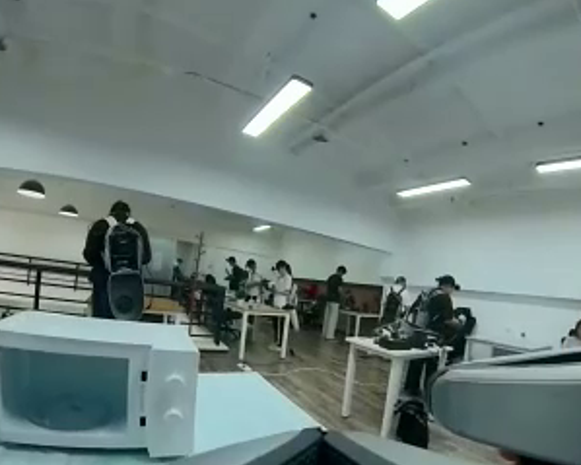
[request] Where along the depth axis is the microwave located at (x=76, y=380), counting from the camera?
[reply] Close to 62 centimeters.
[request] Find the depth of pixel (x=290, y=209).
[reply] I'd say 499 centimeters.
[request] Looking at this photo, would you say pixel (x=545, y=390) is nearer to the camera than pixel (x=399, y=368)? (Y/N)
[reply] Y
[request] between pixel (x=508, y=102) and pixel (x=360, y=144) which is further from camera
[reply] The more distant is pixel (x=360, y=144).
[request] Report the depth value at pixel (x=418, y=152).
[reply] Maybe 416 centimeters.
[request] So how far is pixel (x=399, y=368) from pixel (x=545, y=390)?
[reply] ~229 centimeters
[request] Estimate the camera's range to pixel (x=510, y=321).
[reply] 363 centimeters.
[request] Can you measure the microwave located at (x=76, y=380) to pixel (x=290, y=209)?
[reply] 447 centimeters
